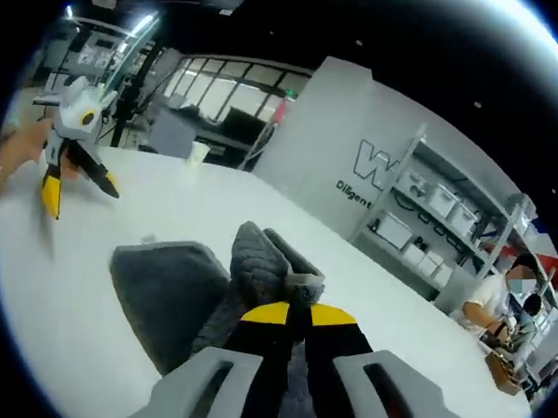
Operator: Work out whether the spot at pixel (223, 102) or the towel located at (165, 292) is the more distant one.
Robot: the spot at pixel (223, 102)
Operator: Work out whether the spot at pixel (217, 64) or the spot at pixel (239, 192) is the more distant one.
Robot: the spot at pixel (217, 64)
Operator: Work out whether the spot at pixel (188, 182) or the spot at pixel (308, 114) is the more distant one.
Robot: the spot at pixel (308, 114)
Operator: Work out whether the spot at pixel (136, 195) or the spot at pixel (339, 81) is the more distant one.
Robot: the spot at pixel (339, 81)
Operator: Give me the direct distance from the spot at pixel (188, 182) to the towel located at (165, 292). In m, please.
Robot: ~0.42 metres
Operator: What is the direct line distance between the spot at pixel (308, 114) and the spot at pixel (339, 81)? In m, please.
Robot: ~0.71 metres
